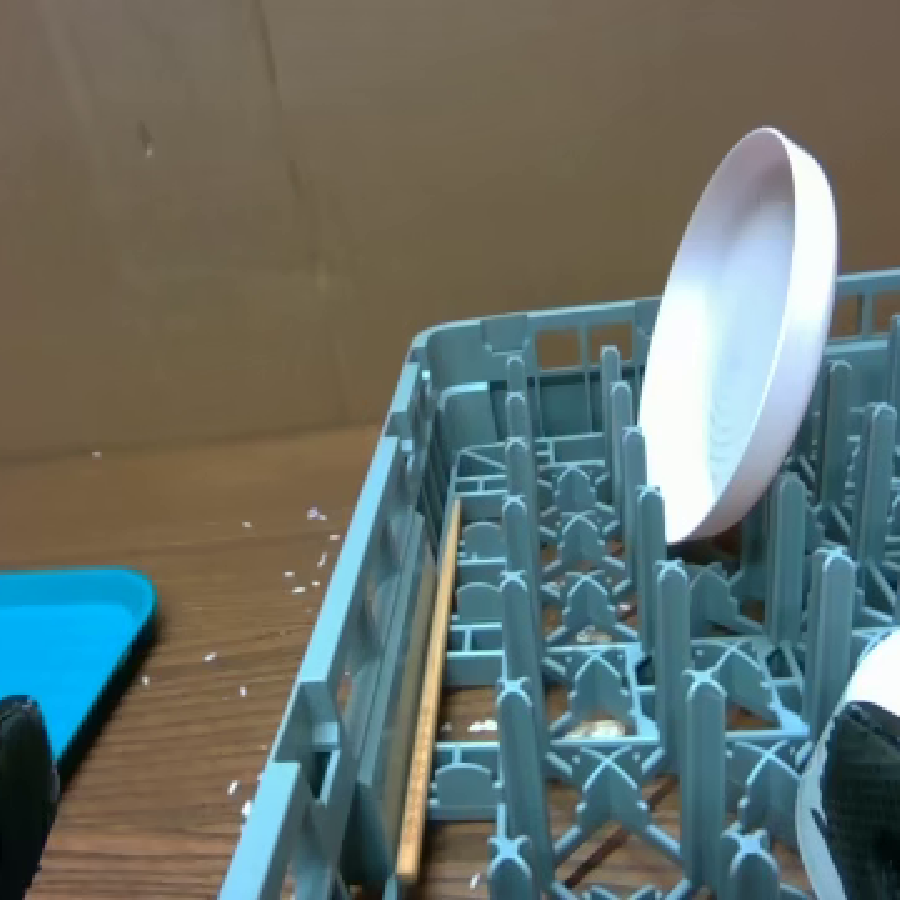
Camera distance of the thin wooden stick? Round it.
Around 28 cm.
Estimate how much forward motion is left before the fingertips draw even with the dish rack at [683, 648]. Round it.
Something like 15 cm.
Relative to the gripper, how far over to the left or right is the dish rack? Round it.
Just about 8 cm right.
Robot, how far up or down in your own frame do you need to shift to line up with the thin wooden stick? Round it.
16 cm down relative to the gripper axis.
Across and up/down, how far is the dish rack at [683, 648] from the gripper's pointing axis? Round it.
Move 8 cm right and 11 cm down.
